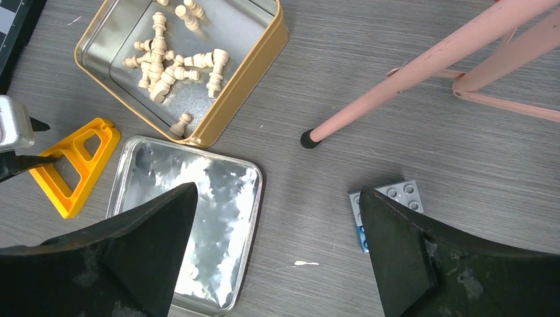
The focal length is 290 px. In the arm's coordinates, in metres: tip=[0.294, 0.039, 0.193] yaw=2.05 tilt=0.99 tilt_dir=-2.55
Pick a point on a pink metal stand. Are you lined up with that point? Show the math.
Pink metal stand: at (496, 23)
Spot straight below the gripper: (305, 189)
Error right in the image ≈ 0.095 m
Error up in the image ≈ 0.069 m
Image right, in the arm's axes = (cos(yaw), sin(yaw)) = (cos(2.05), sin(2.05)) = (-0.461, 0.887)
Image up, in the arm's axes = (-sin(yaw), cos(yaw)) = (-0.887, -0.461)
Move = error right × image right + error up × image up = 0.095 × (-0.461, 0.887) + 0.069 × (-0.887, -0.461) = (-0.105, 0.052) m
Goal = tip + move = (0.294, 0.039) + (-0.105, 0.052) = (0.189, 0.091) m
Length of the move = √((-0.105)² + 0.052²) = 0.117 m
Lined up (within 0.02 m)? 0.117 ≥ 0.02, so no
